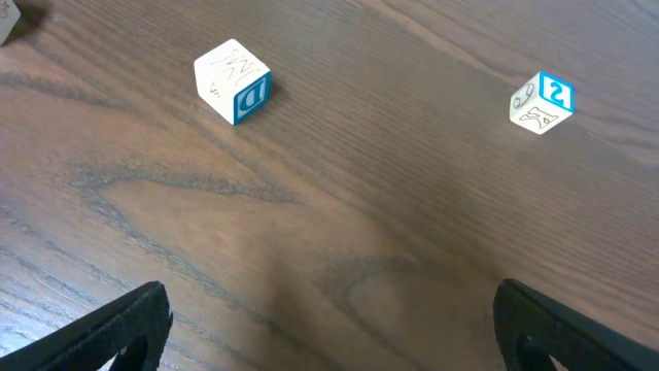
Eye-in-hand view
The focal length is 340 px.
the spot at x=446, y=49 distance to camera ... 11.0 in
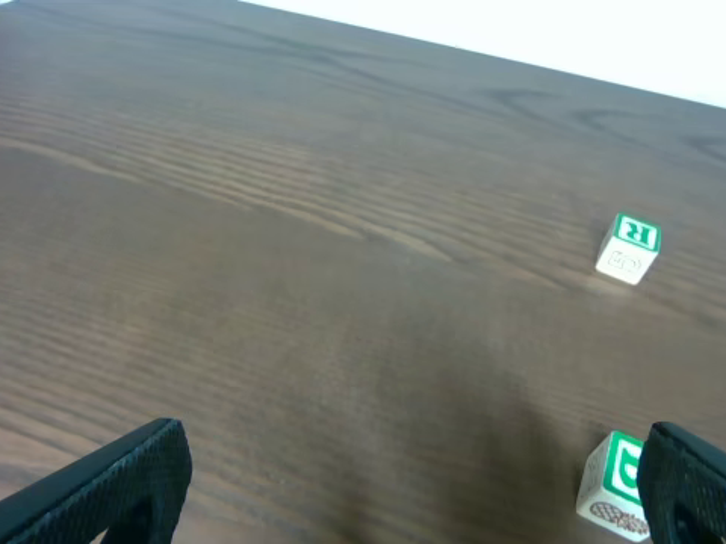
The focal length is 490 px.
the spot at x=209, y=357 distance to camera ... 10.2 in
